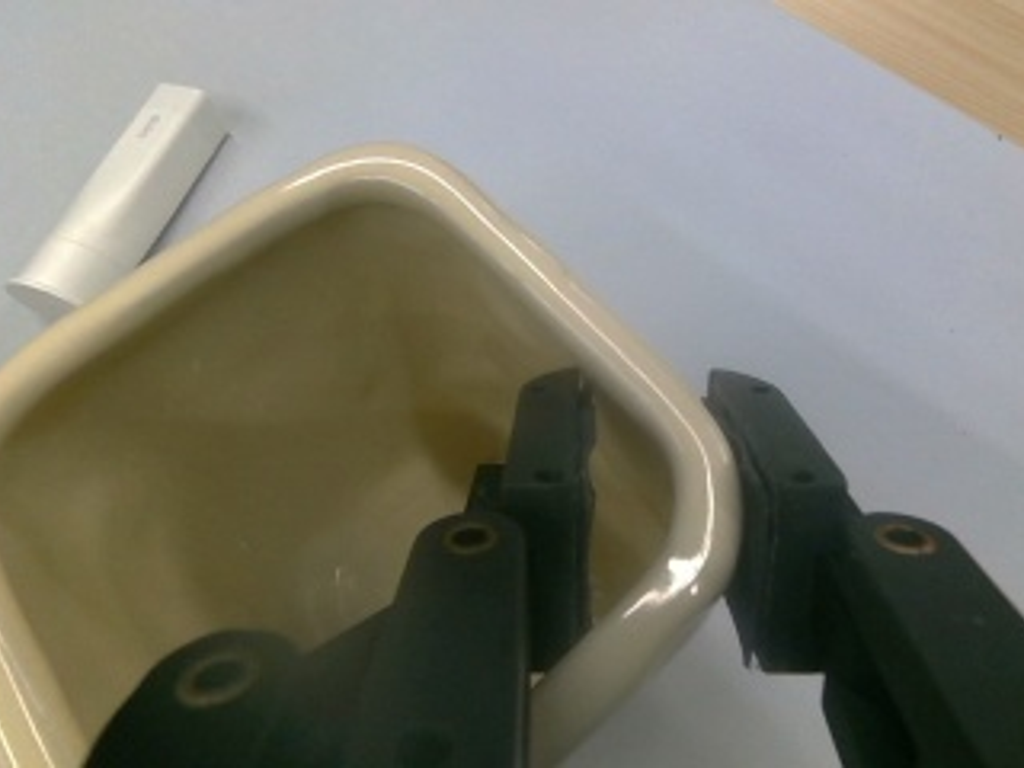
the cup range from camera - 4.2 inches
depth of the white cylinder - 8.6 inches
longest side of the white cylinder - 3.5 inches
